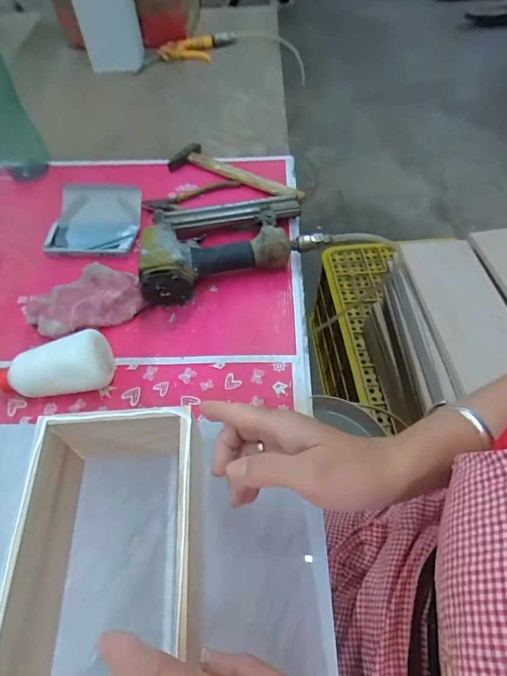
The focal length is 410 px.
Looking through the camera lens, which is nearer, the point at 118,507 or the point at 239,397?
the point at 118,507

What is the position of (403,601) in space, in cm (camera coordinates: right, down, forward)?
(11.8, 20.7, 31.9)

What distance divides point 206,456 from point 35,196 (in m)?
0.551

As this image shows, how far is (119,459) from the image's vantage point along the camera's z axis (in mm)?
392

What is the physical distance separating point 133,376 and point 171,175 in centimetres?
39.7

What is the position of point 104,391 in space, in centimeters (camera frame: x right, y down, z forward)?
(-17.0, 6.1, 46.2)

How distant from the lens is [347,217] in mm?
1668

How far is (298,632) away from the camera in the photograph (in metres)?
0.318

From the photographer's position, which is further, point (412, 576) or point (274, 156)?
point (274, 156)

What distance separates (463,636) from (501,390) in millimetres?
196

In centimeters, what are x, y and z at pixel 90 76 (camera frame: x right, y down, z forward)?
(-36.6, -58.7, 91.3)

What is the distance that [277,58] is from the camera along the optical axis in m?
1.004

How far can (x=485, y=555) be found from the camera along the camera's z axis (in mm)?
193

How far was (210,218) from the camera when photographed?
1.905 ft

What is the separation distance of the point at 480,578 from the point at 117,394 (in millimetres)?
378

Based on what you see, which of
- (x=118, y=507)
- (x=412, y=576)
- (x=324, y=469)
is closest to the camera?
(x=324, y=469)

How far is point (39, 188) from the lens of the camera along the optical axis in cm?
68.8

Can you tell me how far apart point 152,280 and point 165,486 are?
0.771 ft

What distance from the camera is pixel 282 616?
1.074 ft

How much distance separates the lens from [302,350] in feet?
1.582

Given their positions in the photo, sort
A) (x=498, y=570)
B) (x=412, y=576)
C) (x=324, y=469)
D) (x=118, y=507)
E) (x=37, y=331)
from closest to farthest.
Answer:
(x=498, y=570) < (x=324, y=469) < (x=412, y=576) < (x=118, y=507) < (x=37, y=331)

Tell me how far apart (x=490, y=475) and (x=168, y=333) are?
1.236ft

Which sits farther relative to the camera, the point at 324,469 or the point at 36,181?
the point at 36,181
